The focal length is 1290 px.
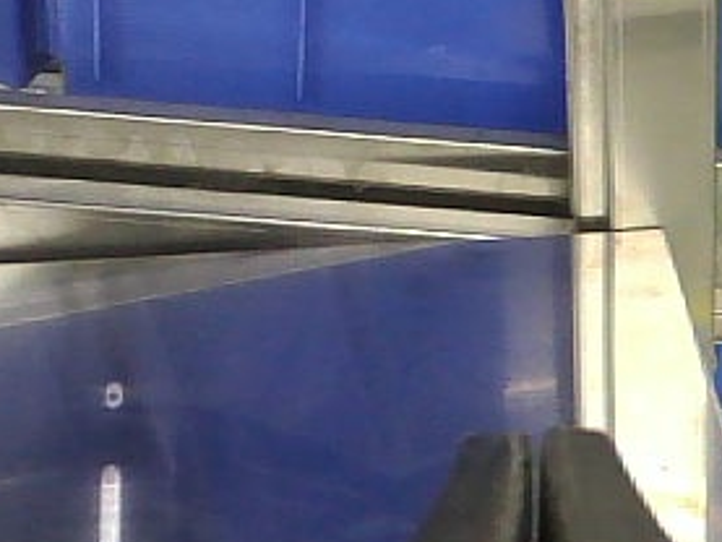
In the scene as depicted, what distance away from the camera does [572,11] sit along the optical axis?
1.774 ft

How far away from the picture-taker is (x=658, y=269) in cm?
53.6

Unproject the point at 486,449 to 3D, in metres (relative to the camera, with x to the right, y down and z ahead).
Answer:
(0.011, 0.016, 0.118)

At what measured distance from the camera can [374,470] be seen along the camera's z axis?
43.0 centimetres

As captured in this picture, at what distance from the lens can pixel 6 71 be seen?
0.717m

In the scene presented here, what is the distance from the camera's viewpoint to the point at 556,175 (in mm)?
620

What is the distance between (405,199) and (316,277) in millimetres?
90

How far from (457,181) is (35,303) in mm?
200

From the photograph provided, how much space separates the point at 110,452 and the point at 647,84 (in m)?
0.267

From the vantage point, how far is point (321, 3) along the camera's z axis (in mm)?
641

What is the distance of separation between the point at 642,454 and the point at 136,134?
0.315 m

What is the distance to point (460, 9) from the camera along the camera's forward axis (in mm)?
637

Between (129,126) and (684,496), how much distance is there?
34.2 centimetres

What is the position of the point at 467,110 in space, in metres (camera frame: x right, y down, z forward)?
(0.055, -0.083, 0.661)

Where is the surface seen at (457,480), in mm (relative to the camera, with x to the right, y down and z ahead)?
(8, 18, 113)

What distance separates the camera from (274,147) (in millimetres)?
628

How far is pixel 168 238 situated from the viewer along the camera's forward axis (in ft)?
1.990

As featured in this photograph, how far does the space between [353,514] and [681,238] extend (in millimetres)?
239
